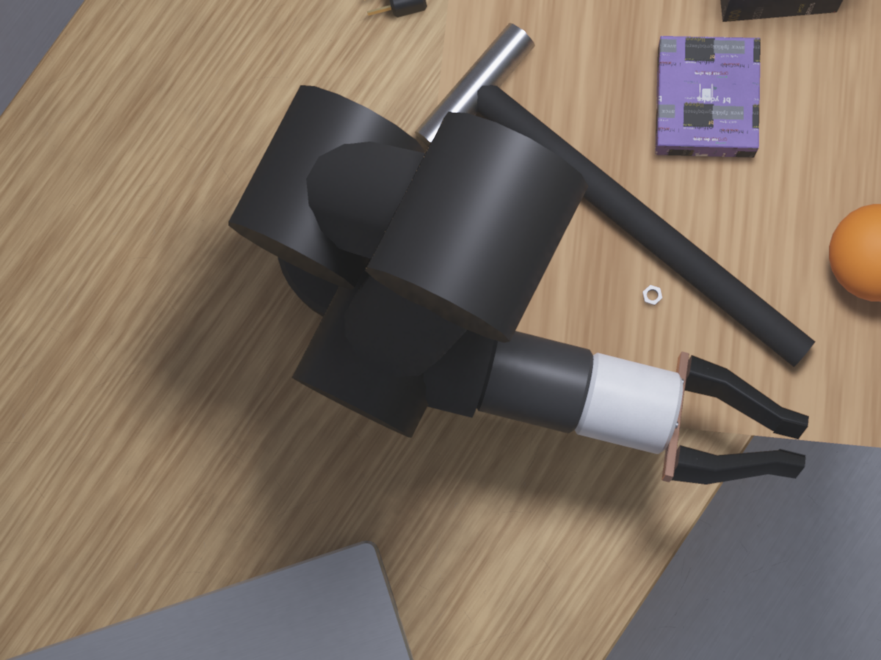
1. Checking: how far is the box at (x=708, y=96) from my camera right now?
Roughly 121.3 centimetres
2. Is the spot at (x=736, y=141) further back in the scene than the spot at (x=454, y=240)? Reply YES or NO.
YES
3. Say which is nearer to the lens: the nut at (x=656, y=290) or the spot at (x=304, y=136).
The spot at (x=304, y=136)
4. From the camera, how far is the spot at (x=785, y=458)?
Roughly 110.1 centimetres
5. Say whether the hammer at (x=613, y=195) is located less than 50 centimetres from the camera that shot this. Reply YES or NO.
NO
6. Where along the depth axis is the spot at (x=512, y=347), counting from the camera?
Roughly 108.9 centimetres
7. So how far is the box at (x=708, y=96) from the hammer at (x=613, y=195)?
Roughly 10.2 centimetres
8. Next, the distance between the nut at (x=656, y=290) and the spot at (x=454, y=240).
Roughly 37.3 centimetres
